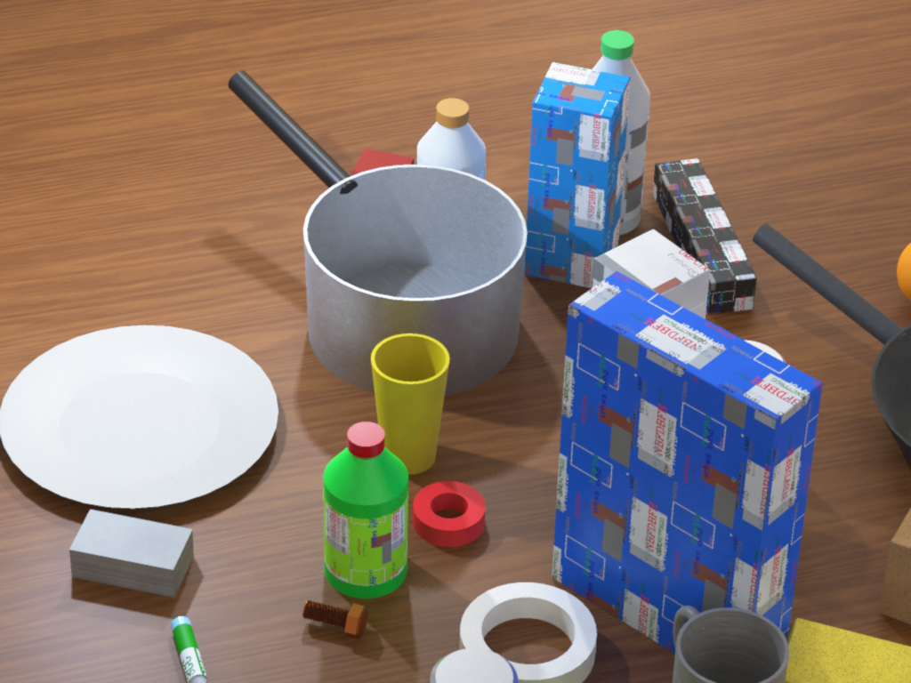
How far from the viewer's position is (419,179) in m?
2.645

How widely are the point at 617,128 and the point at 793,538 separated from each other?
523 mm

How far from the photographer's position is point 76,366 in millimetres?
2567

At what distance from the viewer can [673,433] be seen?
2.190m

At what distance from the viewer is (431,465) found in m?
2.490

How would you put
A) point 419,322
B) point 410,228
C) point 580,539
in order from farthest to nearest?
point 410,228, point 419,322, point 580,539

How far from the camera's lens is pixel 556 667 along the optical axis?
7.467 feet

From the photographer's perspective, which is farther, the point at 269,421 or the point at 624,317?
the point at 269,421

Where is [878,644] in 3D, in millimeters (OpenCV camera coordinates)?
(337, 241, 2282)

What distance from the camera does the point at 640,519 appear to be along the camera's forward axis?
2.270 m

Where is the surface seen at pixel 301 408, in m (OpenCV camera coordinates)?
(-0.137, 0.060, 2.547)

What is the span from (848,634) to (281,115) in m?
0.752

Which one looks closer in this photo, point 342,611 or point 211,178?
point 342,611

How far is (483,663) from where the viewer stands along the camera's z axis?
7.027ft

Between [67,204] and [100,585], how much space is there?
52.8 cm

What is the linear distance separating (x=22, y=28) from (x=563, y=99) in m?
0.705

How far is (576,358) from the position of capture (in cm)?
222.7
